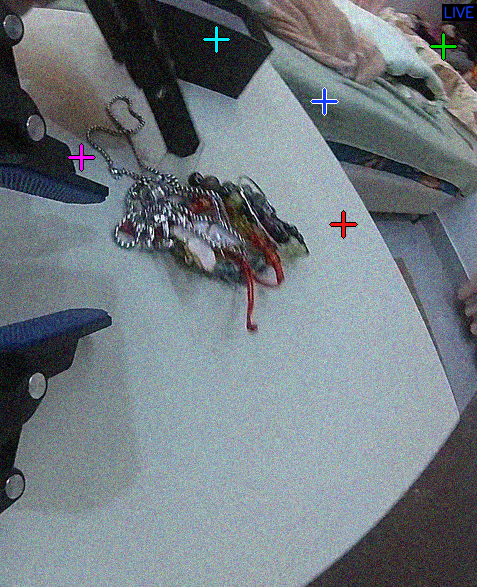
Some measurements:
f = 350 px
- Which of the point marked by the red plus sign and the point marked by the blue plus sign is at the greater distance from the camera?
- The point marked by the blue plus sign.
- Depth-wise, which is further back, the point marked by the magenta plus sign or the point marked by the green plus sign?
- The point marked by the green plus sign is more distant.
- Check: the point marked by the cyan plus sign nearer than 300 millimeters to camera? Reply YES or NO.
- YES.
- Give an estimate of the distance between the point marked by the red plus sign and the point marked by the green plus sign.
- ~2532 millimeters
